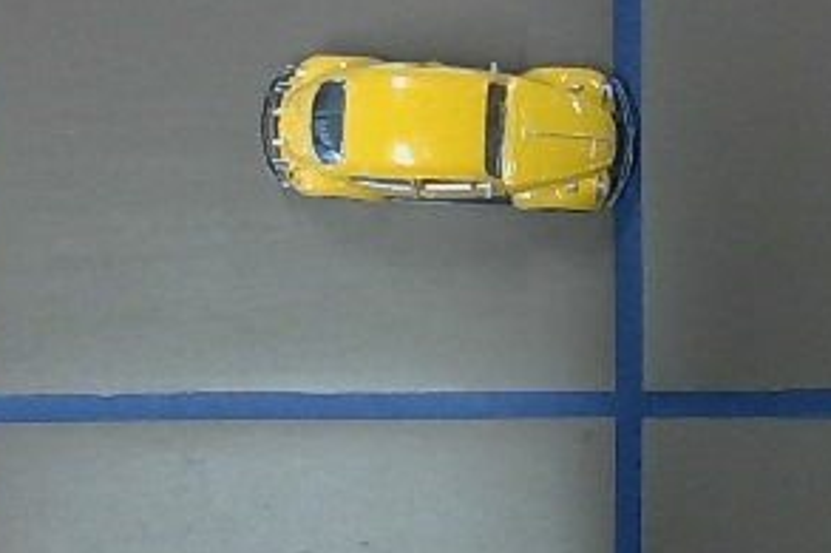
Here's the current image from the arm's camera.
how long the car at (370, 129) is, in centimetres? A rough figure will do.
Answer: around 13cm
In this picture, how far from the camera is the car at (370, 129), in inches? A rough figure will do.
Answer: Depth: 17in.
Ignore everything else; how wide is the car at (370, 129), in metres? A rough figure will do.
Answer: Something like 0.04m.
